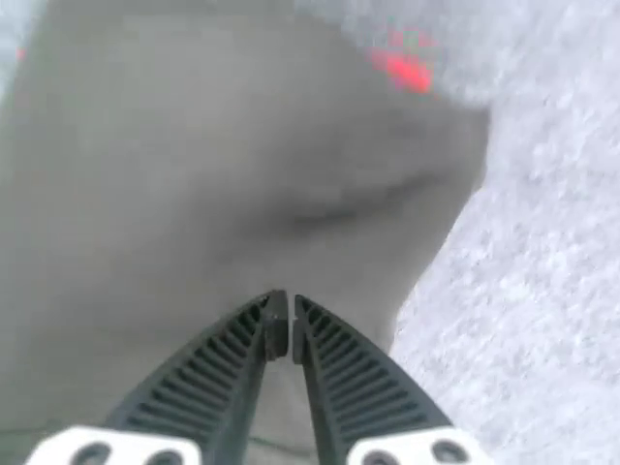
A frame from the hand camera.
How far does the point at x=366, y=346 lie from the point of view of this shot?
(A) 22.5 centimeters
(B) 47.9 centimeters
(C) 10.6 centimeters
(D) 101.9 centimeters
(C)
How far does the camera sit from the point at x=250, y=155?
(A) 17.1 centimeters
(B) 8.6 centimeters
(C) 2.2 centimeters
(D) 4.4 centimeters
(A)
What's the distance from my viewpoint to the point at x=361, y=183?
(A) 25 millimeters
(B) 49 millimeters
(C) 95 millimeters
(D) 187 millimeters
(D)
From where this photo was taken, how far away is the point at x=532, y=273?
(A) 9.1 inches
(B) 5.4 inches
(A)
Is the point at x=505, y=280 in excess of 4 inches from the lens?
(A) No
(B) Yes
(B)
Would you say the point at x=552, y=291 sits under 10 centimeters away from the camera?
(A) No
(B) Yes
(A)
